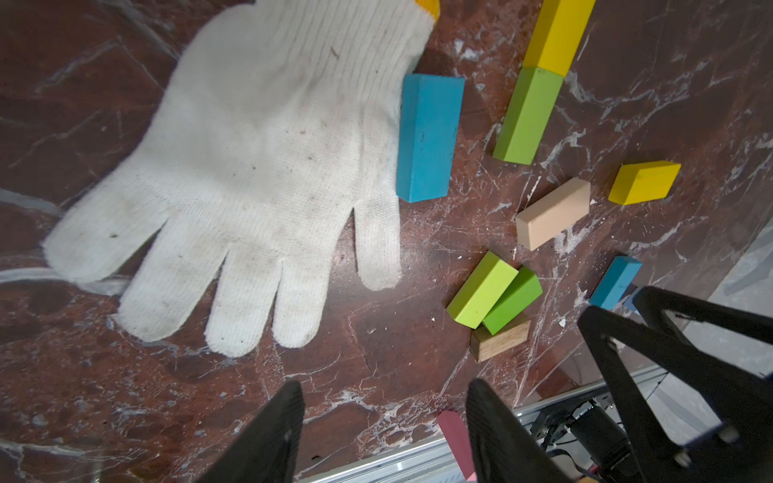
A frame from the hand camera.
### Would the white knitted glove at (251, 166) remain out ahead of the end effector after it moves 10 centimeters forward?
No.

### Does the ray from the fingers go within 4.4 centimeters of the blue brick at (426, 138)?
No.

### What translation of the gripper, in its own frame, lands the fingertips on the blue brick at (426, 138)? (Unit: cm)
Right by 2.2 centimeters, then up by 6.9 centimeters, then forward by 8.7 centimeters.

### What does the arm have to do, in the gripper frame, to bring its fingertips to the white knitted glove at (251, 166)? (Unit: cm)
Left by 6.1 centimeters, then up by 6.0 centimeters, then forward by 6.3 centimeters.

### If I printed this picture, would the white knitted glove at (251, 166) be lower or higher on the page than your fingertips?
Higher.

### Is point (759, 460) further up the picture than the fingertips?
No.

